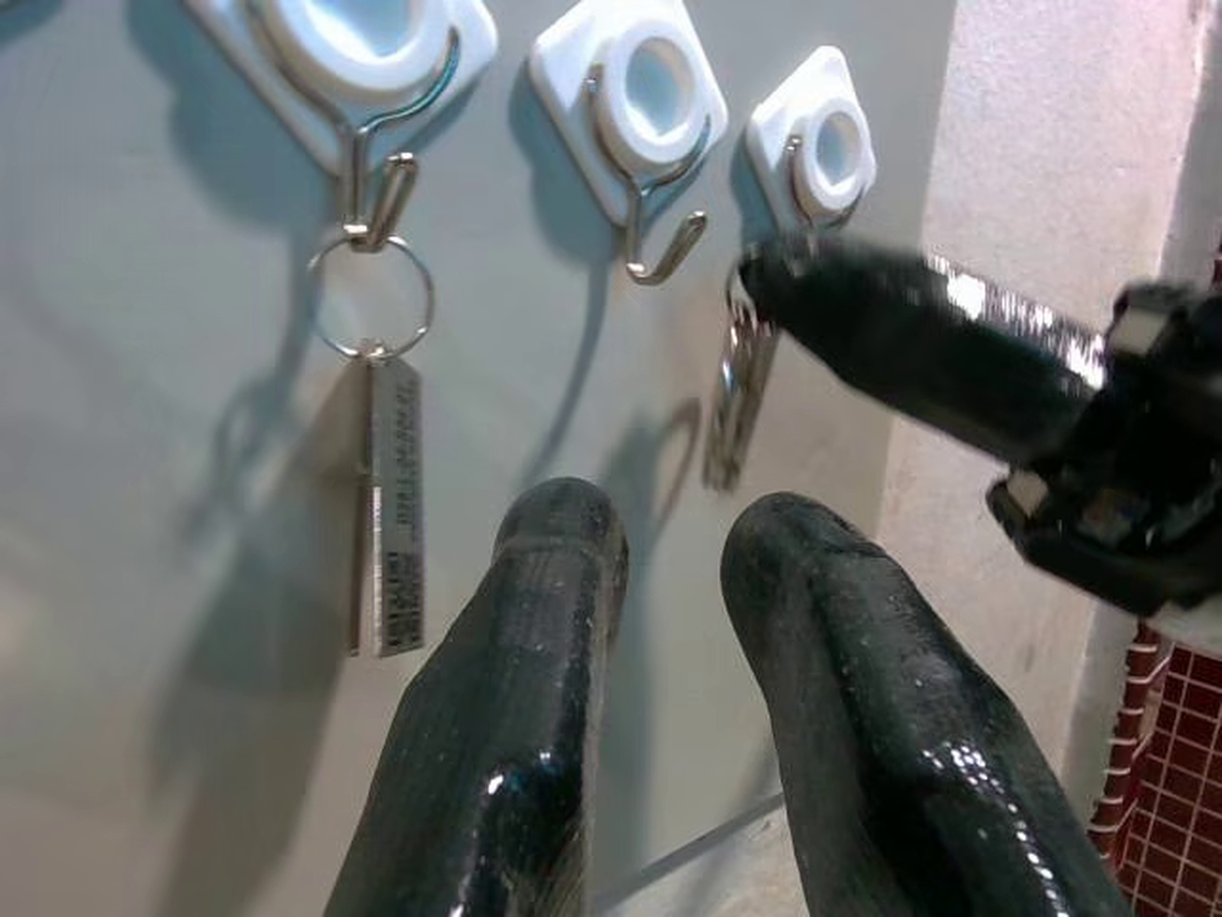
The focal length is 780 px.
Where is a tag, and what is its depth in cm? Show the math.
Location: (392, 447)
Endpoints: (393, 360), (393, 654)
Size in pixels = 654 - 360 = 294 px
Actual size: about 4.9 cm
Depth = focal length * actual size / size in pixels = 780 * 4.9 / 294 = 13.0 cm
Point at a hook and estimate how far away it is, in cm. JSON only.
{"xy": [694, 224], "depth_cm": 15.5}
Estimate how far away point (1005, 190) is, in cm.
28.8
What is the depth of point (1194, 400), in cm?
14.0
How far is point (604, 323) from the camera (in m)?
0.17
